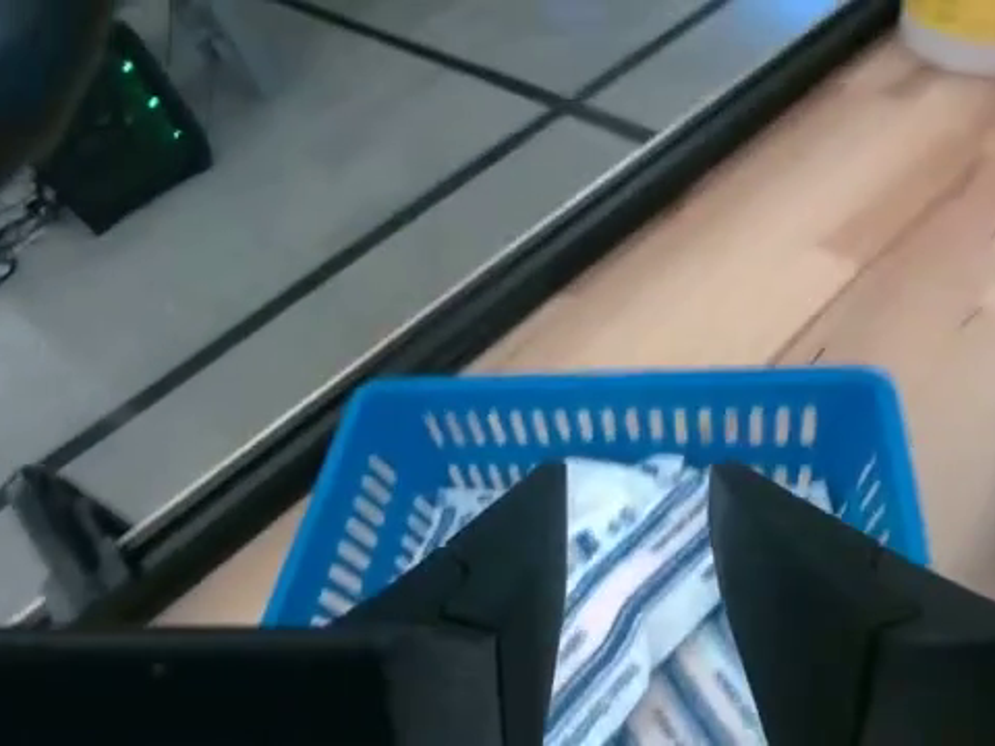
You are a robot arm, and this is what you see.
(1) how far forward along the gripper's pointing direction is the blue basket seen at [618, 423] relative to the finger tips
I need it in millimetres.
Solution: Roughly 74 mm
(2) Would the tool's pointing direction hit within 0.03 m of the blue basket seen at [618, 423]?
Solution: Yes
